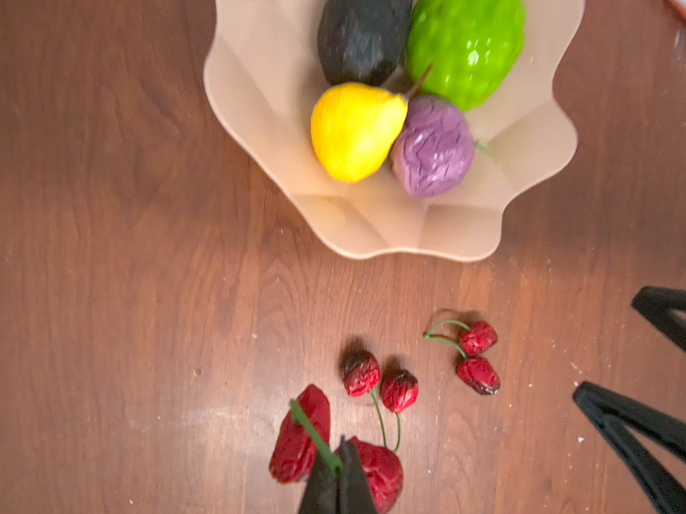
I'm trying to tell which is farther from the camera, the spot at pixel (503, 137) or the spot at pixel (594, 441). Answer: spot at pixel (594, 441)
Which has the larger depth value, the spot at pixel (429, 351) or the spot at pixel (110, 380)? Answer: spot at pixel (429, 351)
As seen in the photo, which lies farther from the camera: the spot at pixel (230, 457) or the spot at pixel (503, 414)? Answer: spot at pixel (503, 414)
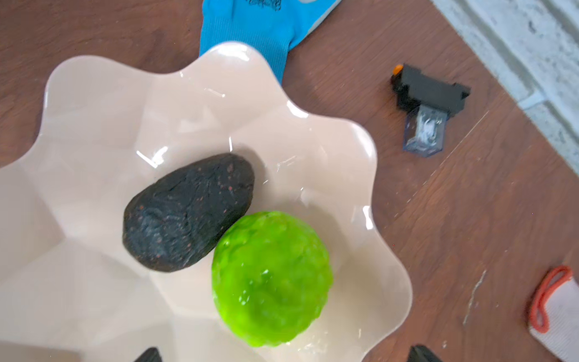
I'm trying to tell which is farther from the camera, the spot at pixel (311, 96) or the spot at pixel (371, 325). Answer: spot at pixel (311, 96)
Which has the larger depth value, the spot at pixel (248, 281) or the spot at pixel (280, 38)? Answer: spot at pixel (280, 38)
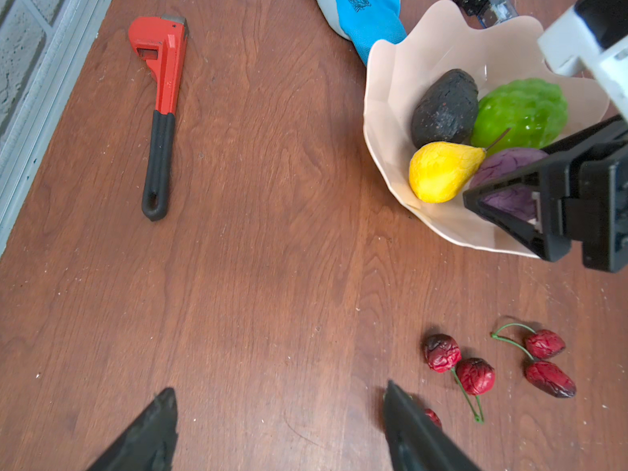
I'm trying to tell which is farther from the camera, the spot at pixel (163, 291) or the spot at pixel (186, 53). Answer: spot at pixel (186, 53)
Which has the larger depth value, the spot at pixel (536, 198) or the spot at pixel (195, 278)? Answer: spot at pixel (195, 278)
